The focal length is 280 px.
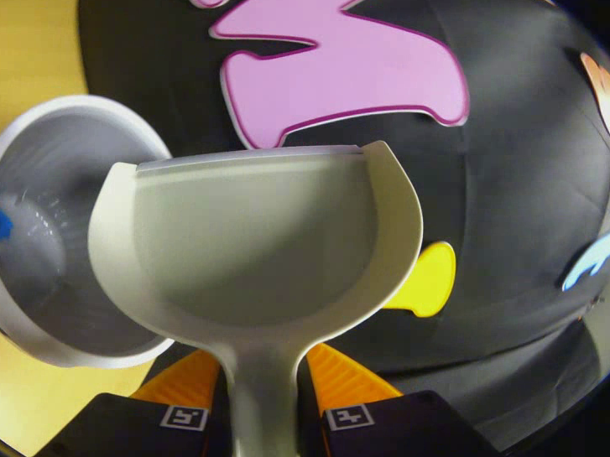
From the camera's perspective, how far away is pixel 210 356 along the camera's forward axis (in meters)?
0.110

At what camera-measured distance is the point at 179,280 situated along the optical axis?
15.0 centimetres

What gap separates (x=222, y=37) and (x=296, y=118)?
0.580 ft

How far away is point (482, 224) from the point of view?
0.368 metres

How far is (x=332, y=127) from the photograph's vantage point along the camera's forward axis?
12.77 inches

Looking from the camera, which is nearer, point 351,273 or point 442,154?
point 351,273

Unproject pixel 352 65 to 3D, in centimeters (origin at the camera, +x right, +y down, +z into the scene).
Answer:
(7.1, -23.5, 28.3)

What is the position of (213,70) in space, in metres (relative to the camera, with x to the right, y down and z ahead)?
(-0.122, -0.258, 0.306)

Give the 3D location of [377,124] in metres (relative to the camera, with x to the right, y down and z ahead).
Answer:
(0.098, -0.151, 0.318)

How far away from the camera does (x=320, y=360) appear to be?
0.369 feet

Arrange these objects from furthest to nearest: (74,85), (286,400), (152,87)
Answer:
(152,87) > (74,85) > (286,400)

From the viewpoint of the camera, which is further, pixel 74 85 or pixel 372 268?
pixel 74 85

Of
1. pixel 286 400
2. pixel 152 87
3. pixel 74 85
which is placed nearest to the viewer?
pixel 286 400

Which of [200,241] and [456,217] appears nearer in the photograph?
[200,241]

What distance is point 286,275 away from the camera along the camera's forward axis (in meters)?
0.159

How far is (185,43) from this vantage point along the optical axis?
0.278 metres

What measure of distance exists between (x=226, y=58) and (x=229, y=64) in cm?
1.9

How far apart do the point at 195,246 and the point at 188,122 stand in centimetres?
29.0

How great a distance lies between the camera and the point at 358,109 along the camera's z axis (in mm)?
310

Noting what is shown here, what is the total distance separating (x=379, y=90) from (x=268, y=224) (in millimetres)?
267

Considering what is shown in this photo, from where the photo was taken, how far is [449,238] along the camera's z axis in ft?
1.249

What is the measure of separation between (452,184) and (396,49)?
0.224 metres

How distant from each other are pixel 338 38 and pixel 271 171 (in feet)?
0.865
